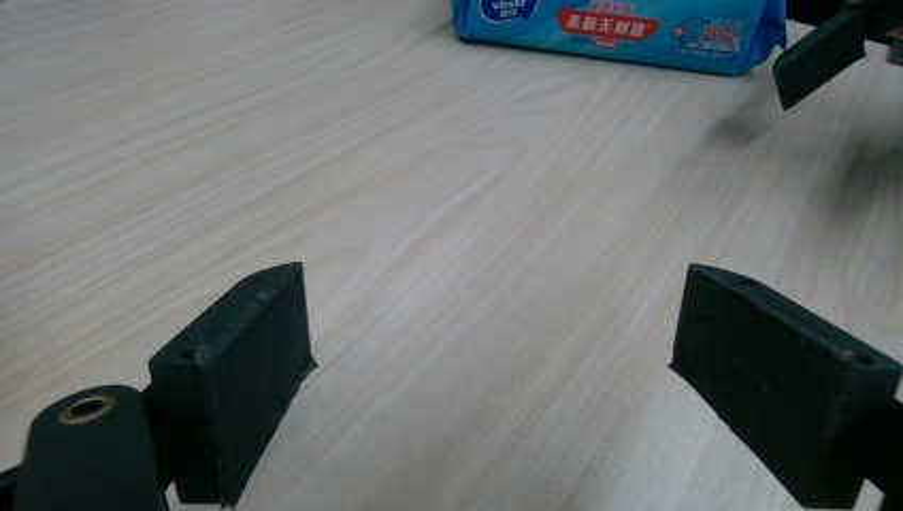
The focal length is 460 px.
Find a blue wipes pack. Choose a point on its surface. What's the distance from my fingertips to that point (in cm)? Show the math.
Where the fingertips would meet: at (490, 286), depth ≈ 11.4 cm
Blue wipes pack: at (706, 37), depth ≈ 28.0 cm
Ahead = object depth - fingertip depth = 28.0 - 11.4 = 16.6 cm
Right of the fingertips ≈ 14.6 cm
Down from the fingertips ≈ -14.1 cm
Distance = √(ahead² + right² + down²) = √(16.6² + 14.6² + (-14.1)²) = 26.2 cm
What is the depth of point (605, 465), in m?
0.13
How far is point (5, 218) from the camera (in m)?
0.18
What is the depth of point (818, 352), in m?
0.07
